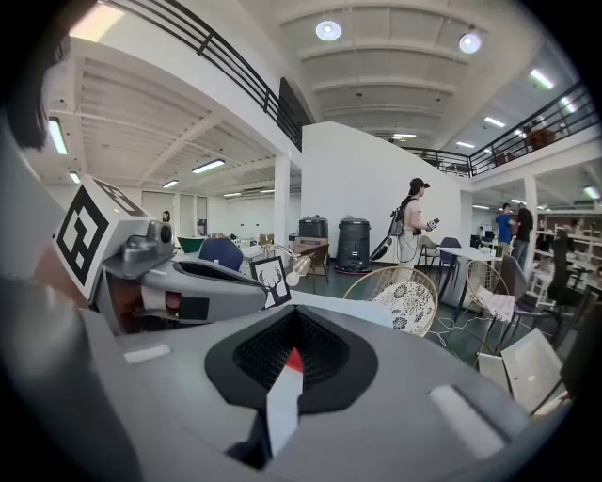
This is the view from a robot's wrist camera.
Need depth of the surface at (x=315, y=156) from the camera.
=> approx. 3.2 m
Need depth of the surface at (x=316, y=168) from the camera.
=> approx. 3.3 m
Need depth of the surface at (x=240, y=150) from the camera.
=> approx. 2.8 m
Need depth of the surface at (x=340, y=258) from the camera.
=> approx. 2.7 m
